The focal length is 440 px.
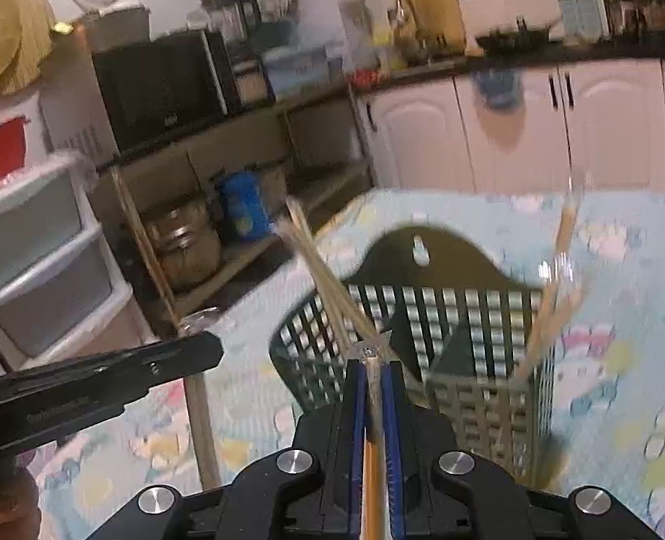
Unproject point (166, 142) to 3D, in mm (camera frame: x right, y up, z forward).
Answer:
(-415, 309, 1008)

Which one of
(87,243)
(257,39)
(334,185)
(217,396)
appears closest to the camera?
(217,396)

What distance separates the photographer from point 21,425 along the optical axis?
0.11 m

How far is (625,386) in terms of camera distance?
0.929 ft

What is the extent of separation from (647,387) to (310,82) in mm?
1595

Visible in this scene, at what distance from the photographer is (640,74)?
1185 millimetres

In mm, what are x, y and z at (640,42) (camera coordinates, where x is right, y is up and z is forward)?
(1187, 903, 1252)

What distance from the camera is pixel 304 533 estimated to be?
0.07m

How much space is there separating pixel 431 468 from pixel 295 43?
6.384ft

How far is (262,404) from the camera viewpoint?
16.18 inches

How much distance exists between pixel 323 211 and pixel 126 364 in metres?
1.58

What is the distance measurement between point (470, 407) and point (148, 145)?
0.98 m

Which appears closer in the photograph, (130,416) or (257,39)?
(130,416)

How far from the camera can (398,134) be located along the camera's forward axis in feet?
5.79

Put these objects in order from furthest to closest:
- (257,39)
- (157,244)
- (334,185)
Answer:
(334,185), (257,39), (157,244)

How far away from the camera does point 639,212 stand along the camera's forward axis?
505 millimetres

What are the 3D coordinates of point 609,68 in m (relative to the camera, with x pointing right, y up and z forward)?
(0.977, 0.732, 1.236)

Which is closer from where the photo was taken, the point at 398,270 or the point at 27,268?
the point at 398,270

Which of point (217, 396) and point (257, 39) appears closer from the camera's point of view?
point (217, 396)

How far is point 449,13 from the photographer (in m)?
1.85

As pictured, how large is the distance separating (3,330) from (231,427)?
0.66m

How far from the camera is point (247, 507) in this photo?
67mm

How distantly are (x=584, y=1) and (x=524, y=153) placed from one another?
89.4 centimetres
